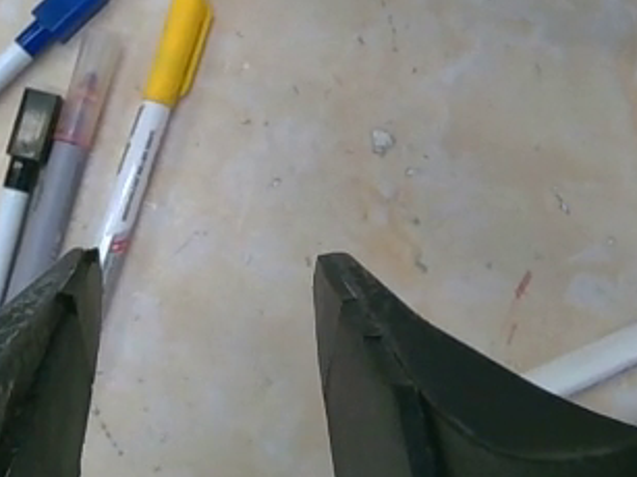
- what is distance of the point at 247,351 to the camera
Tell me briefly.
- 27.0cm, roughly.
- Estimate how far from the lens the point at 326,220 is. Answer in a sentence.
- I'd say 27.6cm.
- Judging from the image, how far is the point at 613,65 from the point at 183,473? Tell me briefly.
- Around 20.3cm.
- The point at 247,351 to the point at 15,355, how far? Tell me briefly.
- Around 17.7cm.
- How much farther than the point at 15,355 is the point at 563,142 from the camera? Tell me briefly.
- Something like 19.5cm.
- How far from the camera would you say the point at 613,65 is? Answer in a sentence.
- I'd say 29.4cm.
